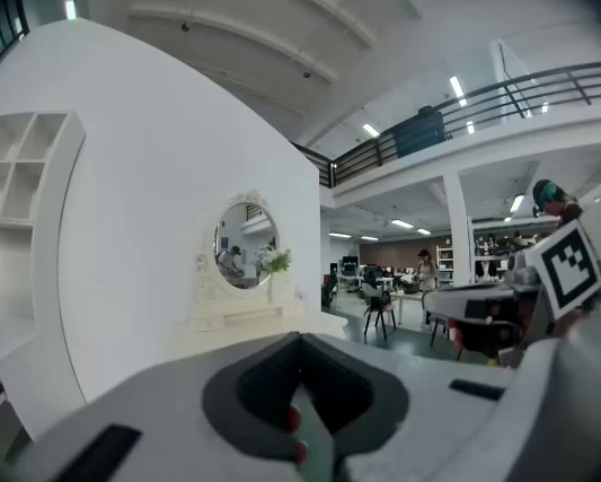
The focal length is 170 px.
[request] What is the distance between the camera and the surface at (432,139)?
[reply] Its depth is about 90.4 in.
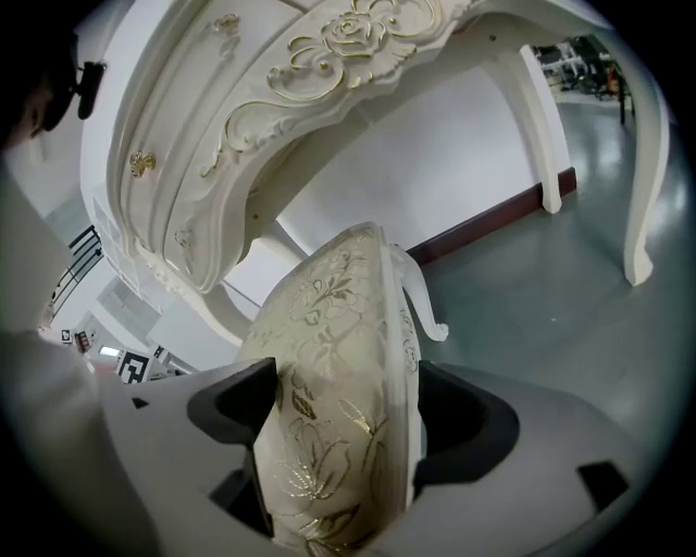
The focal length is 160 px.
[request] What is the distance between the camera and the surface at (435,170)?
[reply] Its depth is about 16.5 in.
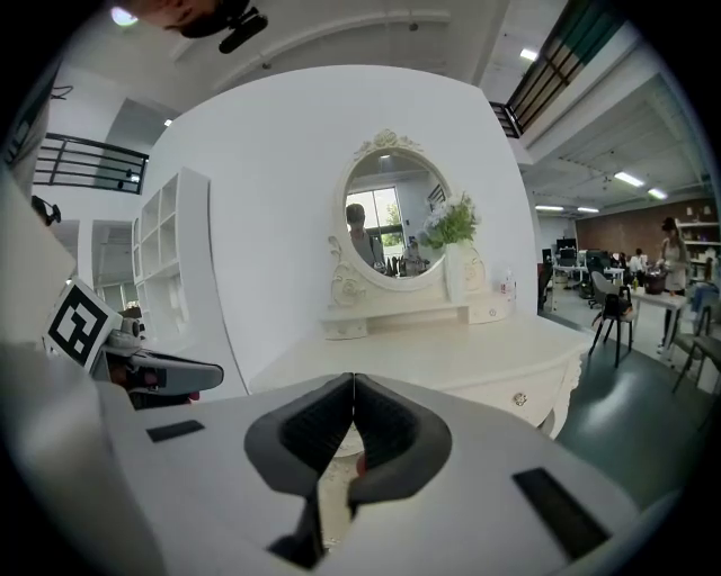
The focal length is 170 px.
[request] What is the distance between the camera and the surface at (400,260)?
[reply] Its depth is about 27.7 in.
